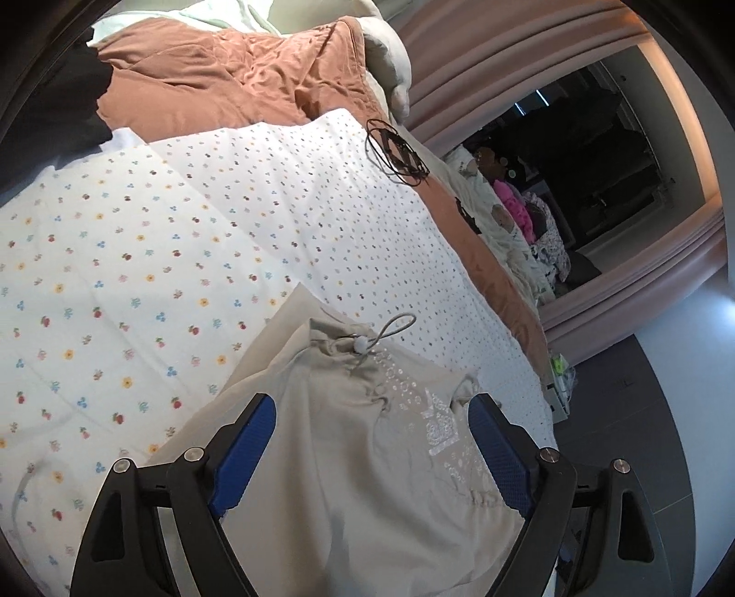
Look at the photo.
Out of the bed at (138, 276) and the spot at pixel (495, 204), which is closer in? The bed at (138, 276) is nearer.
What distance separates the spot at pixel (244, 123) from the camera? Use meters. It's about 0.352 meters away.
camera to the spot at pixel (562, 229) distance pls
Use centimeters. Roughly 210.0 centimeters.
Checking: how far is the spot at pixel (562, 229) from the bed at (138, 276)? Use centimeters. Around 290.2 centimeters, point to point.
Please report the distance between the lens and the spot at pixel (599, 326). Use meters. 1.465 meters or so.
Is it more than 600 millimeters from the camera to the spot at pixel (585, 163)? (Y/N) Y
